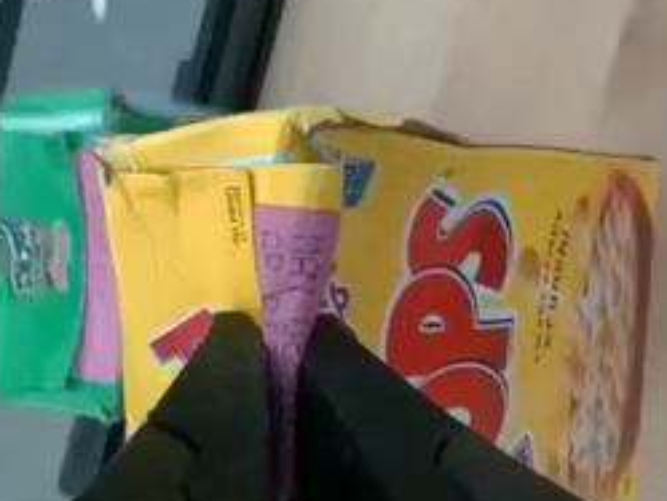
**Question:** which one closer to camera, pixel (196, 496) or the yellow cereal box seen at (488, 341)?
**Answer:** Closer: pixel (196, 496)

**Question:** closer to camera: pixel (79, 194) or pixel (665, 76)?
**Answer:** Pixel (79, 194), it seems.

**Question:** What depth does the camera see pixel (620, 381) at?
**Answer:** 8.0in or so.

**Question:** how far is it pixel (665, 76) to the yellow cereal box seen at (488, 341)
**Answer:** About 5.0in apart.

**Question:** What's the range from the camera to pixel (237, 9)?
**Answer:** It's 11.3in away.

